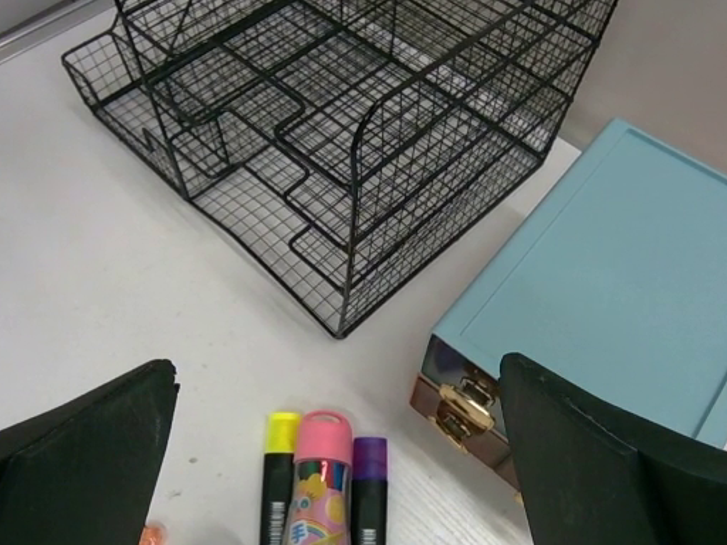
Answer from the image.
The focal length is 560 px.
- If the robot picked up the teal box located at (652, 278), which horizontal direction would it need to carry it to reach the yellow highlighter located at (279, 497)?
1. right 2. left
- 2
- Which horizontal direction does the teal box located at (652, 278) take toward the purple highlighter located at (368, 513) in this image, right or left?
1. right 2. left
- 2
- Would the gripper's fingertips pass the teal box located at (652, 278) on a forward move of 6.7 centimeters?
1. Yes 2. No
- 2
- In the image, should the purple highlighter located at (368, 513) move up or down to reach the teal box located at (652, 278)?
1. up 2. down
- 1
